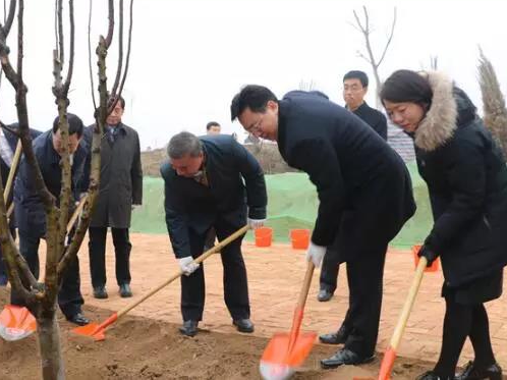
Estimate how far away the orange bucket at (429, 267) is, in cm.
579.7
